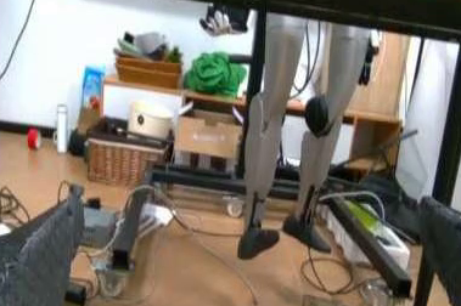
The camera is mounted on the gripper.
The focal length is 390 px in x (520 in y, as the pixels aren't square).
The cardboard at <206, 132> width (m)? About 0.33 m.
